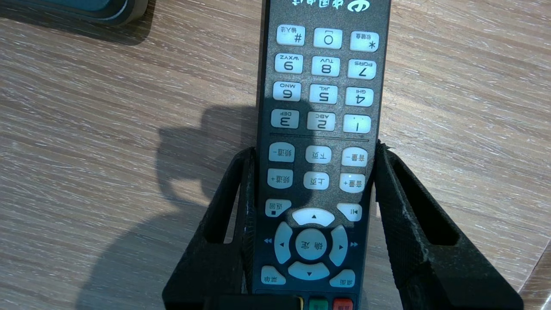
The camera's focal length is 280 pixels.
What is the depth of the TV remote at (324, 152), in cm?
11.2
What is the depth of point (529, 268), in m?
0.135
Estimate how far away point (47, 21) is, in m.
0.125
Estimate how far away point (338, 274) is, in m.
0.112
